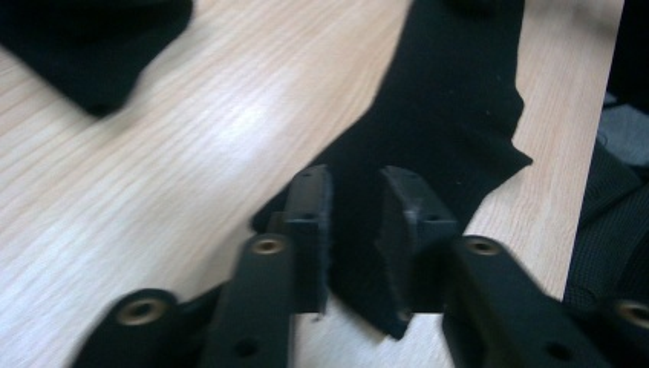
In this image, the depth of the spot at pixel x=501, y=55 is roughly 9.0 inches.
The range from the camera to the spot at pixel x=458, y=141 is 7.1 inches.
The z-distance from the camera to the spot at pixel x=127, y=132 is 5.6 inches.
The distance between the lens and the spot at pixel x=202, y=39 is 7.0 inches.
The spot at pixel x=458, y=141 and the spot at pixel x=202, y=39 sit about 5.8 inches from each other.
The camera sees the spot at pixel x=244, y=164 at a depth of 5.8 inches.
The actual distance between the spot at pixel x=501, y=55 and the spot at pixel x=127, y=132 is close to 9.3 inches.
